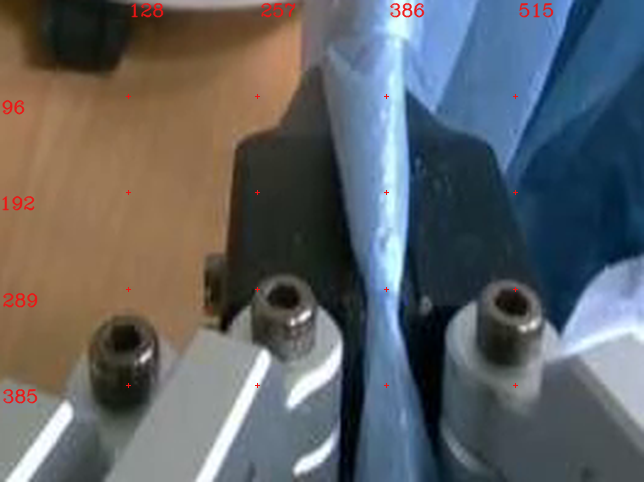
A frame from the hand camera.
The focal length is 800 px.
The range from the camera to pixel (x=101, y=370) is 9.4 cm.
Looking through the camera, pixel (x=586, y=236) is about 27.1 cm away.
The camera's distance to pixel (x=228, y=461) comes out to 7.5 cm.
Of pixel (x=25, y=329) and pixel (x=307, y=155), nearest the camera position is pixel (x=307, y=155).
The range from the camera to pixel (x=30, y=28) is 45.3 cm.
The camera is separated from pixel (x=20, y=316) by 39.8 cm.
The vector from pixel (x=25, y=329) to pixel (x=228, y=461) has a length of 35.1 cm.
